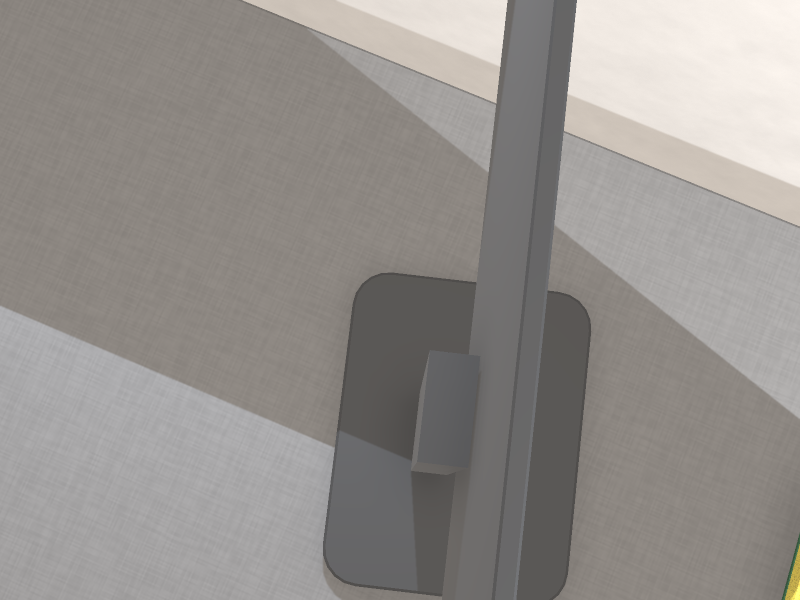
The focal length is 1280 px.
### Tell me the distance between the spot at x=537, y=294 and the monitor at x=472, y=393. Report lengths in centimeters. Tell me briefly.
Around 20.3 cm.

### Along the viewing direction, how far away is the monitor at x=472, y=393 (centimeters)? Tell me briefly.
Roughly 62.7 cm.

### Tell me how far into the scene the spot at x=625, y=408 sits, measured from the camera. Report lengths in centimeters. Tell me briefly.
Around 90.6 cm.

### Which is the more faraway one, the spot at x=537, y=294 or the spot at x=555, y=308? Answer in a sentence.
I'd go with the spot at x=555, y=308.

### Say the depth of the spot at x=92, y=193. Report lengths in centimeters. Tell me briefly.
Close to 92.8 cm.

### Which one is less deep in the scene, the spot at x=703, y=213 or the spot at x=642, y=91? Answer in a sentence.
I'd say the spot at x=703, y=213.

### Quick one: depth of the spot at x=544, y=421 (centimeters)? Tell me briefly.
Estimated at 89.4 cm.

